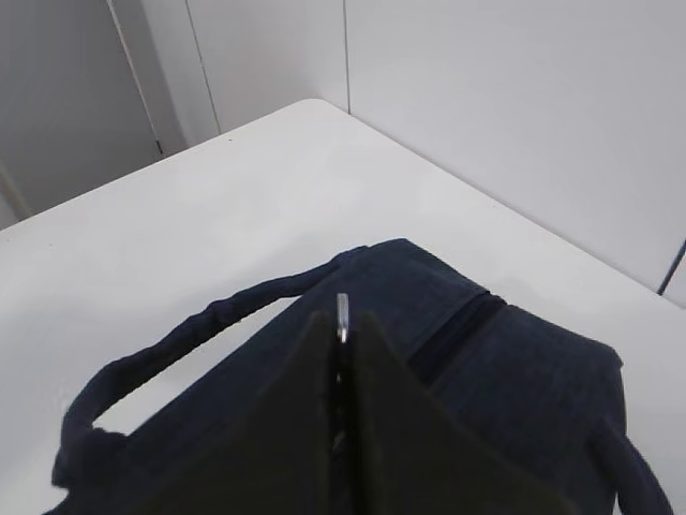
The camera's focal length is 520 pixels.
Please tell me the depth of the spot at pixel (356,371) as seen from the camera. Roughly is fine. 9 centimetres
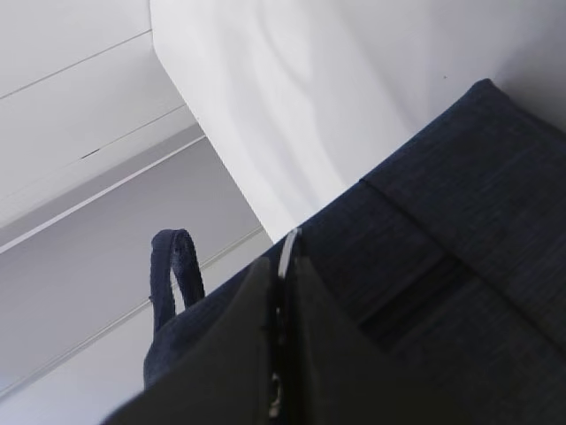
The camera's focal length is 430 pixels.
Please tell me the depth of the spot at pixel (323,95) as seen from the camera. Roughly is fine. 35 centimetres
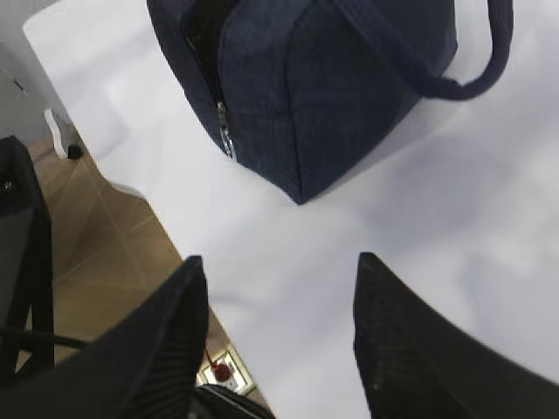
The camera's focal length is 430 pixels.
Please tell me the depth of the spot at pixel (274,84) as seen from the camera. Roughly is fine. 27 centimetres
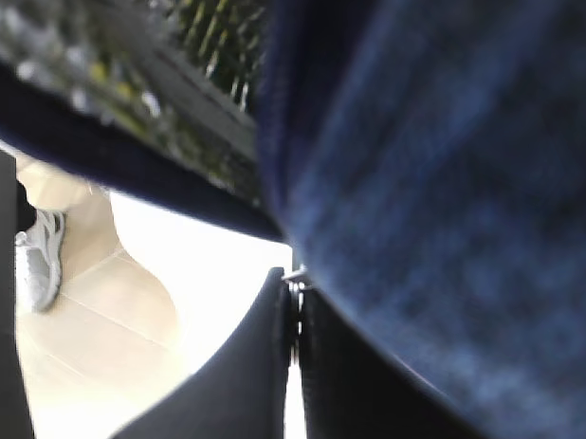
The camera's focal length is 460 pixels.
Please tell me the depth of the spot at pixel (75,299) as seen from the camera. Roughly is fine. 123 centimetres
